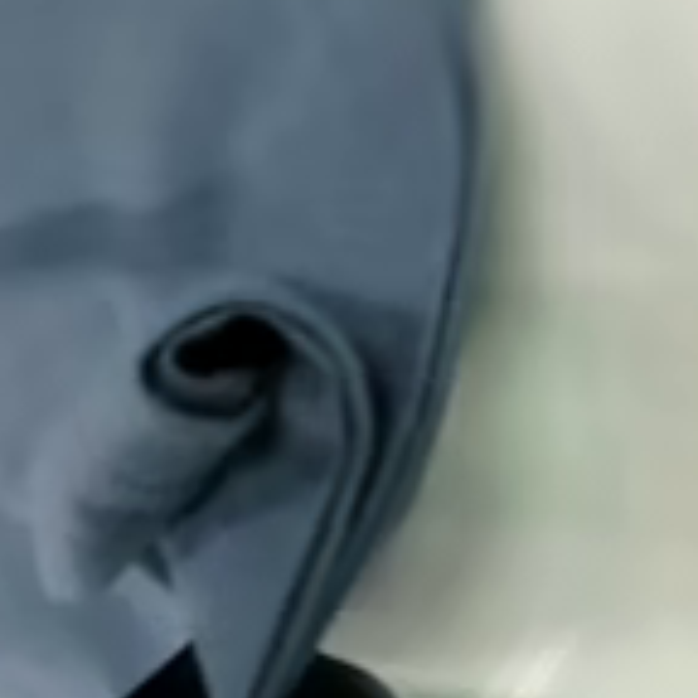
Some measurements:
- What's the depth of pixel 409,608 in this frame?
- about 199mm
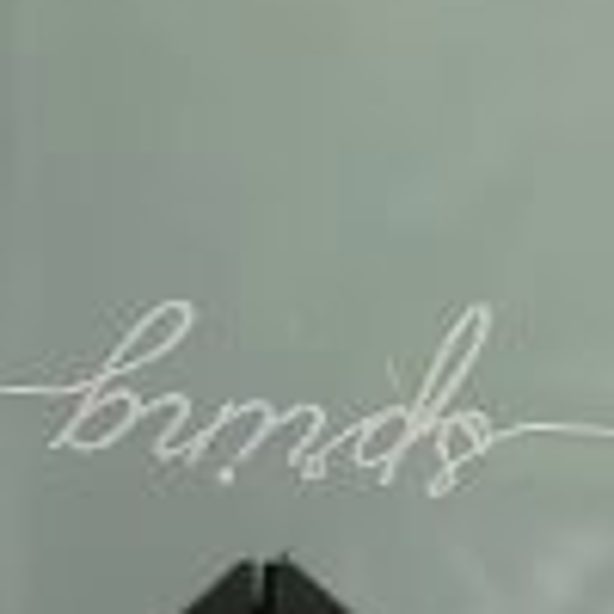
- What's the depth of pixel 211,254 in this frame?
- about 315mm
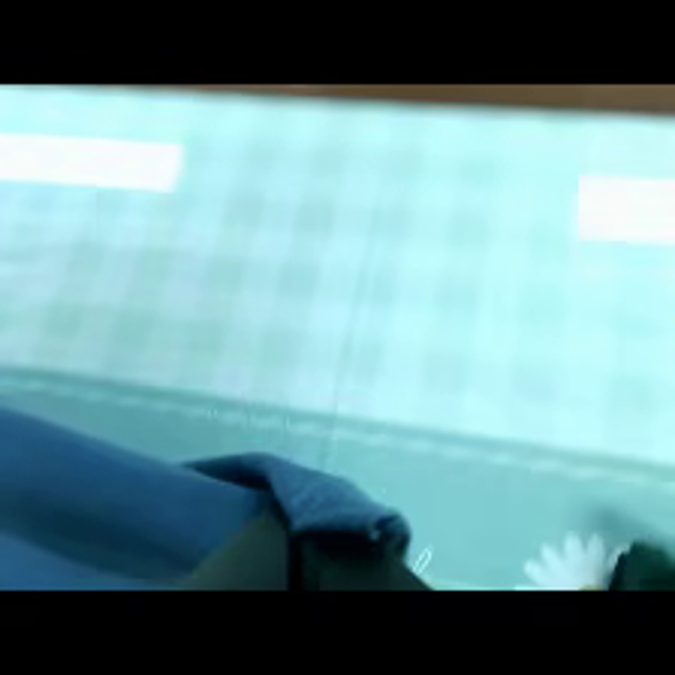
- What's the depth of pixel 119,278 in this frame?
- about 715mm
